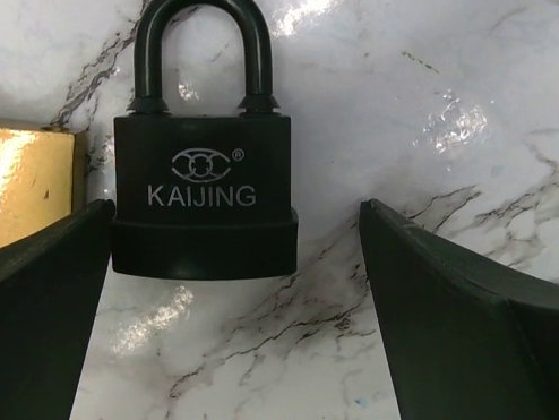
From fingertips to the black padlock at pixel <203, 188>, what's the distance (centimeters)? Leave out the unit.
2.3
